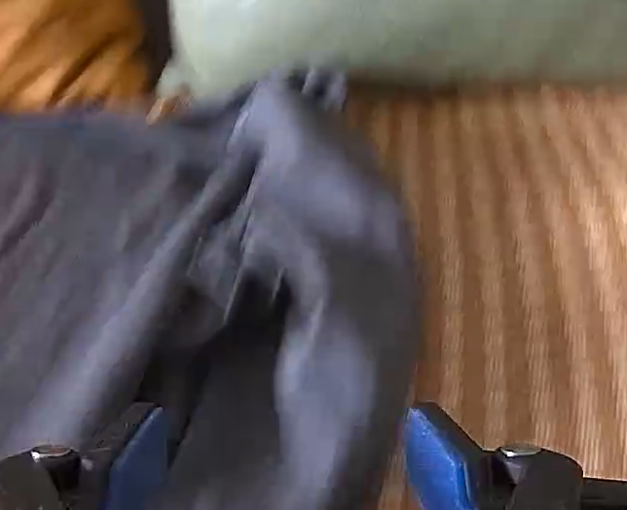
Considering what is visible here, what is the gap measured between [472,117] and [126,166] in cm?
18.3

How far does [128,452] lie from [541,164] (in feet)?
0.920

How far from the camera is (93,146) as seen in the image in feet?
1.270

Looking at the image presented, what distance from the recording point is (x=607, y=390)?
0.250 metres

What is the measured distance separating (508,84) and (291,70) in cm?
13.4

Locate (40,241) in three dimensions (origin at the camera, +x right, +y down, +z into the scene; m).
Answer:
(-0.129, -0.006, 0.332)

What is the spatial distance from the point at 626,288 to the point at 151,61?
345 mm

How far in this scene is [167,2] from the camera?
48.4 centimetres

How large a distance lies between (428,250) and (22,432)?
18.0 centimetres

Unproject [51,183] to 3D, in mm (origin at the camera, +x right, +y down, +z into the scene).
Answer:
(-137, -37, 366)

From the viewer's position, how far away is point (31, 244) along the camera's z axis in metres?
0.333

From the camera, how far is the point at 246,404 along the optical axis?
0.257 meters

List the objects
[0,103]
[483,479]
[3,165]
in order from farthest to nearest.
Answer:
[0,103]
[3,165]
[483,479]

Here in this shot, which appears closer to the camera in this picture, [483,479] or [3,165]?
[483,479]

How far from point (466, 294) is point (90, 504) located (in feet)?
0.726

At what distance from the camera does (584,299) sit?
0.278 meters

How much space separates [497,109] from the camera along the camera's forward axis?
377 mm

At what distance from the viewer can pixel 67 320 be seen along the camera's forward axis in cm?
29.4

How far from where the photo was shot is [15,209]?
13.81 inches

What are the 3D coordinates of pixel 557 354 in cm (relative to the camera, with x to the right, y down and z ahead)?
(9.1, 3.7, 26.3)

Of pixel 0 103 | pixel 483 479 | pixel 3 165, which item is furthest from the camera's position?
pixel 0 103

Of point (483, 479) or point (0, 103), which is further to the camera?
point (0, 103)
